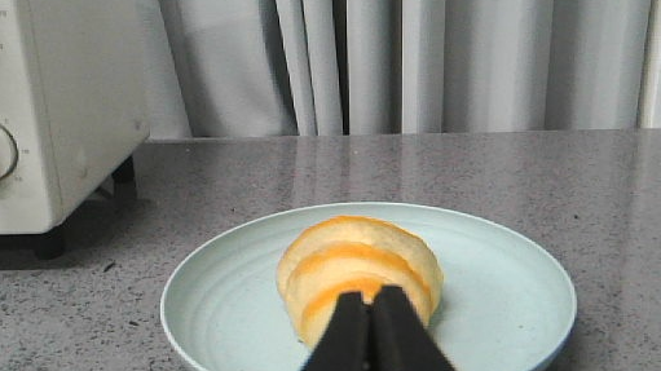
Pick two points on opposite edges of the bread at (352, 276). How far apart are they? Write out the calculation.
Physical size ≈ 8.1 cm
Opposite edges: (278, 290), (437, 260)
Size in pixels = √((437 − 278)² + (290 − 260)²) = 162 px
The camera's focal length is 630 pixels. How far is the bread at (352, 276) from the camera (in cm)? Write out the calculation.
Distance from the camera = focal length × physical size / size in pixels = 630 × 8.1 / 162 = 31.5 cm
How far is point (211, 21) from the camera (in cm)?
66.8
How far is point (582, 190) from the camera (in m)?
0.510
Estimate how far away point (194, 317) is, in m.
0.311
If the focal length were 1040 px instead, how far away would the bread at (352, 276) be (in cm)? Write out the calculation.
Distance from the camera = focal length × physical size / size in pixels = 1040 × 8.1 / 162 = 52.0 cm
